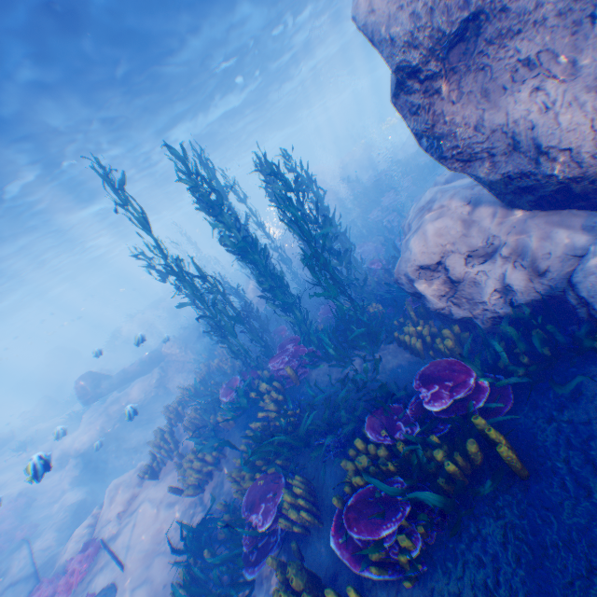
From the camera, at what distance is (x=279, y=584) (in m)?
4.92

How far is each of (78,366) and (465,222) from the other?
4739 centimetres

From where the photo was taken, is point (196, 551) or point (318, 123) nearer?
point (196, 551)

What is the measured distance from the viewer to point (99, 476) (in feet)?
62.6

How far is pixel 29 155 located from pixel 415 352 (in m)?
17.4

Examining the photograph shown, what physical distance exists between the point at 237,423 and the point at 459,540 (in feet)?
22.0

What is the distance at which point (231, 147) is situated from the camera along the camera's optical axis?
3656cm

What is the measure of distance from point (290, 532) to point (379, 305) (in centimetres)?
606

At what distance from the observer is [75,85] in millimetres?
11125

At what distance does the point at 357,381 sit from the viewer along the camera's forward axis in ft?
23.6

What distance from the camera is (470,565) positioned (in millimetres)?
3461

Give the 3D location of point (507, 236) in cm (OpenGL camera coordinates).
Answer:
(385, 114, -549)

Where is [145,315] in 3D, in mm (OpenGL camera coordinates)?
(-18313, -2060, -35625)

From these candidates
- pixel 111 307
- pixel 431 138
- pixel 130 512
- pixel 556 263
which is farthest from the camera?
pixel 111 307

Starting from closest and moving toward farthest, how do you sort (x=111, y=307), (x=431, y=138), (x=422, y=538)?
(x=422, y=538), (x=431, y=138), (x=111, y=307)

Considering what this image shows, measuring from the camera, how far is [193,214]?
73938 mm

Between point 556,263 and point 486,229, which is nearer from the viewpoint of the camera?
point 556,263

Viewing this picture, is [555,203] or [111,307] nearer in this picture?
[555,203]

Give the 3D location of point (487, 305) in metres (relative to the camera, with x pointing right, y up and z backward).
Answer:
(3.63, -0.13, -5.74)

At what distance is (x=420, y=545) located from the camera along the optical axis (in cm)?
384

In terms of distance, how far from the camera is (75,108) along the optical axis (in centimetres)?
1227

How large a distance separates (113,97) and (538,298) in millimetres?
17192

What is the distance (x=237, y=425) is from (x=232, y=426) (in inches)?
8.6
